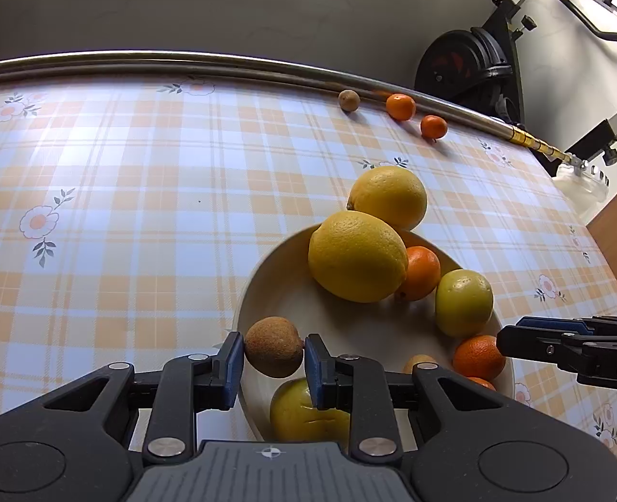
The camera is separated from the surface at <227, 274> by 229 mm.
The surface at <179, 74> is at a depth of 363 mm.
The distance from the camera to the surface at <506, 285> is 313 mm.
Seen from the camera, the surface at <415, 14> lies at a depth of 1243 mm.
Between the surface at <327, 201> and the surface at <436, 84>, the one lying at greater depth is the surface at <436, 84>.
